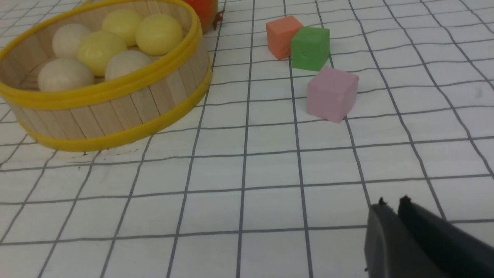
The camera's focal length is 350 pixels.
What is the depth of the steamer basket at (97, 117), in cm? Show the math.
Actual size: about 20.0 cm
Edge pixels: (6, 101), (204, 47)
Size in pixels = sqrt((204 - 6)^2 + (101 - 47)^2) = 205 px
Depth = focal length * actual size / size in pixels = 350 * 20.0 / 205 = 34.1 cm
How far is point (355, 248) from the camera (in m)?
0.236
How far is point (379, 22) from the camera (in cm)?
45.9
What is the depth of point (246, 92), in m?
0.389
